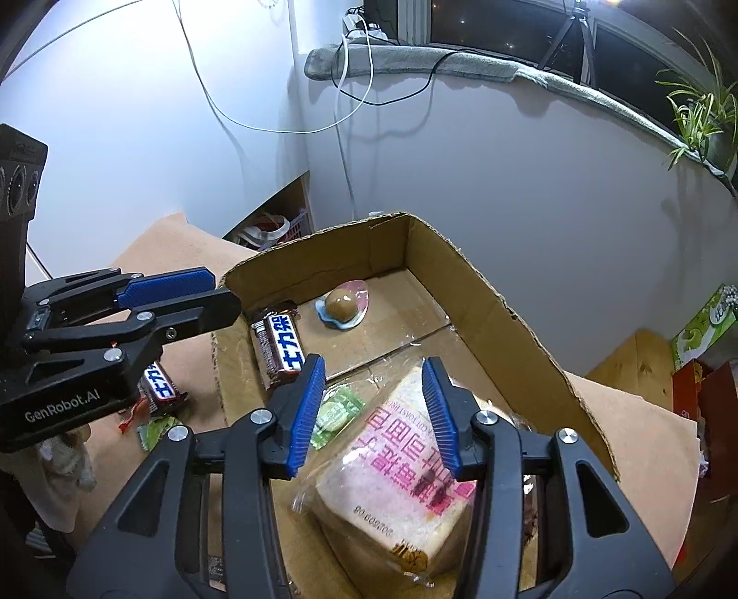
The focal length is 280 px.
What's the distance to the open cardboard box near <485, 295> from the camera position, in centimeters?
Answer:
17.9 centimeters.
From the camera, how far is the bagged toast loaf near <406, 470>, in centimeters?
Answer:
12.4 centimeters.
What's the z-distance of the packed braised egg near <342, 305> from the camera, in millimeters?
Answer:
220 millimeters.
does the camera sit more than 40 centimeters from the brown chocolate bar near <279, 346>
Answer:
No.
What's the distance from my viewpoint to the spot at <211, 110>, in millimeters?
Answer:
371 millimeters.
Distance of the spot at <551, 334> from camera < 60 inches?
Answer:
Yes.
